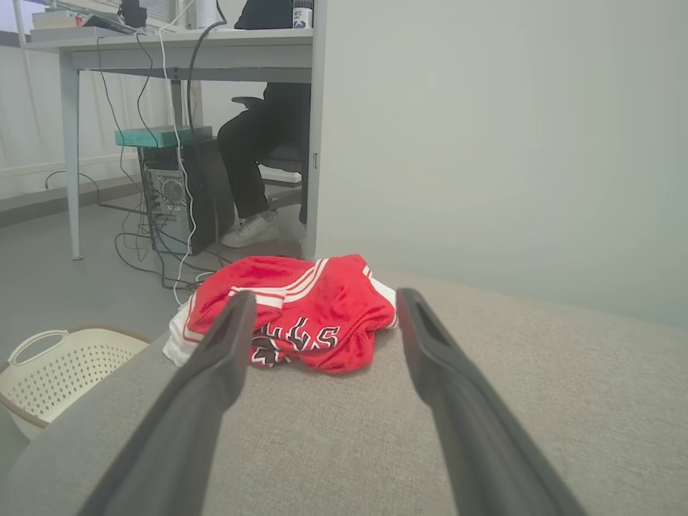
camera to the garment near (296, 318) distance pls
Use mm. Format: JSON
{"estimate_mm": 348}
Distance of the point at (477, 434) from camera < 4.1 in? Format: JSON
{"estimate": true}
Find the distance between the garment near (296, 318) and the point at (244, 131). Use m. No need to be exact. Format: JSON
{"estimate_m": 1.41}
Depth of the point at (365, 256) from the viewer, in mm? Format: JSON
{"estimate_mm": 888}
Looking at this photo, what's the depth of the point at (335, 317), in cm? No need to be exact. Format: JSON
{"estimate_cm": 36}
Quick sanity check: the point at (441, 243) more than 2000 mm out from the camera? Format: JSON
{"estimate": false}
